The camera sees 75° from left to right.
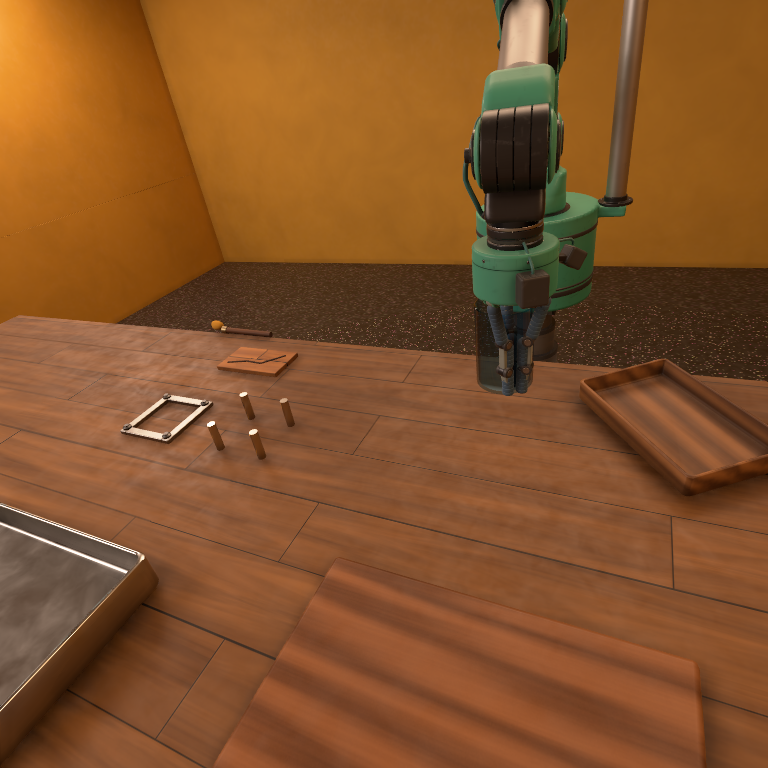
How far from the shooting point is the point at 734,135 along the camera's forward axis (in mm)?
2874

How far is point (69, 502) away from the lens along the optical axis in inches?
35.28

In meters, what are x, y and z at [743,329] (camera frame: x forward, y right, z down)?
(2.610, 1.892, -0.287)

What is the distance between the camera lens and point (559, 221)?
4.257 feet

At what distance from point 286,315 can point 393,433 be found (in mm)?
2866

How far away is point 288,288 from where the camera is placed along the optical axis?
4.104 m

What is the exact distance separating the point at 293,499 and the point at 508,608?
1.258 feet

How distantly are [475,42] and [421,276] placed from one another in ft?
5.076

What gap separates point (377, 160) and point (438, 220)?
65.0cm

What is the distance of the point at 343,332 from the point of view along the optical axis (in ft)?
10.706

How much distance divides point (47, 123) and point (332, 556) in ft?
13.139

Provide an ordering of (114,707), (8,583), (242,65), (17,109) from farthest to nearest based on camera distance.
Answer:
(242,65) > (17,109) > (8,583) > (114,707)

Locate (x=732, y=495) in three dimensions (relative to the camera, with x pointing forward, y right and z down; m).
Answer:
(0.702, 0.494, 0.158)

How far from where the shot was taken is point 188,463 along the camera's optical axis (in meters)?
0.942

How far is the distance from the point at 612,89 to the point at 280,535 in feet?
11.046

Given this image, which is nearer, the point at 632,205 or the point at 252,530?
the point at 252,530

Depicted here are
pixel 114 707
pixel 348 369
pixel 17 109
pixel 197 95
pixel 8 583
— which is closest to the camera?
pixel 114 707

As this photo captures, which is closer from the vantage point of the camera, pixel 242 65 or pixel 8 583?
pixel 8 583

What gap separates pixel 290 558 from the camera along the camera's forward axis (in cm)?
72.0

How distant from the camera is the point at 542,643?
55.3 centimetres

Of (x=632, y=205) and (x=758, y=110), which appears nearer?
(x=758, y=110)

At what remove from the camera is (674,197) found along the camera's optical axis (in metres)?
3.159

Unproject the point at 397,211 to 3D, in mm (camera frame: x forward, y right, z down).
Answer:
(3967, 108, -1380)
